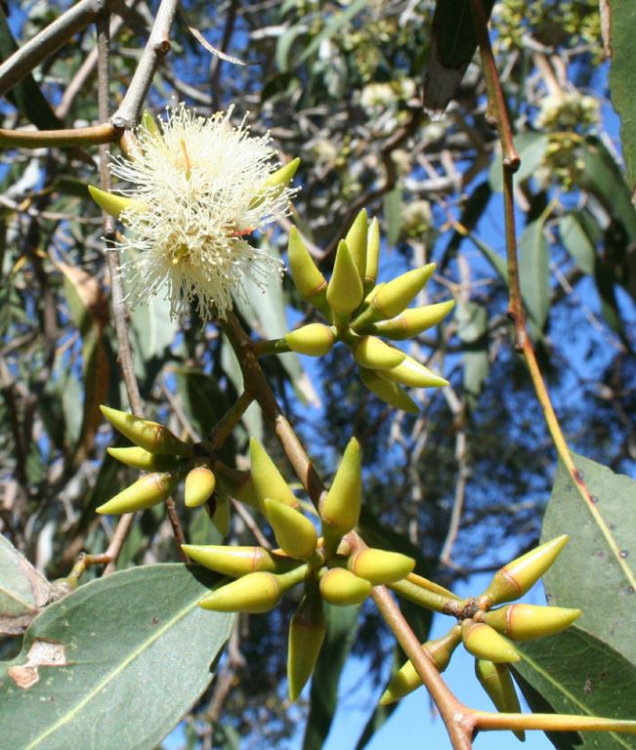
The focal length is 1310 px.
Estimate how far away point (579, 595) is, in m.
0.208
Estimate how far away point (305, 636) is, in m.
0.167
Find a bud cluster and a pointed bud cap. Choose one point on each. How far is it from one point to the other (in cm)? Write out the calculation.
Bud cluster: at (302, 559), depth ≈ 16.7 cm
Pointed bud cap: at (305, 642), depth ≈ 16.7 cm
Offset in the image plane ≈ 1.1 cm
Depth offset = 16.7 − 16.7 = 0.0 cm
Straight-line distance = √(offset in the image plane² + depth offset²) = √(1.1² + 0.0²) = 1.1 cm
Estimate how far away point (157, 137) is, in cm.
22.2
